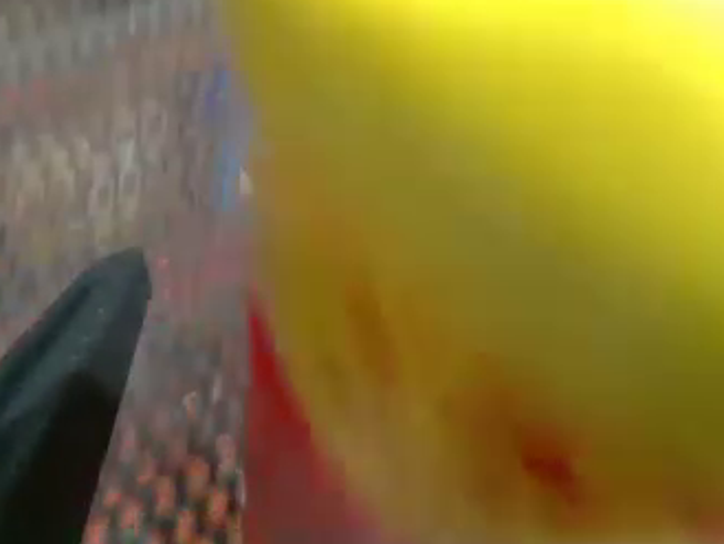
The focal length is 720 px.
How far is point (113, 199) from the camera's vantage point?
26.9 centimetres

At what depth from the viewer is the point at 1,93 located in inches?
11.11

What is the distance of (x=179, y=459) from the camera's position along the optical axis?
224 mm

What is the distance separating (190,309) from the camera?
0.251 meters

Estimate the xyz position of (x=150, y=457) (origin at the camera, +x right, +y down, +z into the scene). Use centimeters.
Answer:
(-6.5, 5.7, 22.3)

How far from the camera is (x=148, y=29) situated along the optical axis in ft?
1.007

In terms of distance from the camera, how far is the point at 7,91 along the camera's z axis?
283 mm

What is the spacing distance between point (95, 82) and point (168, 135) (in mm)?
39

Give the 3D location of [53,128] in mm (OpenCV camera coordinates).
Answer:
(-118, -55, 280)

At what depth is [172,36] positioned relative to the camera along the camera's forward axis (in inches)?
12.23

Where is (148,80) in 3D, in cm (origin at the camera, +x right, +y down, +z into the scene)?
(-8.7, -7.9, 30.0)

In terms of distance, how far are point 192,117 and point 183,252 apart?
0.064 m

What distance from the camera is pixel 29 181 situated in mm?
267

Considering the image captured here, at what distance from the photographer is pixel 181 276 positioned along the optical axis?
0.257 metres
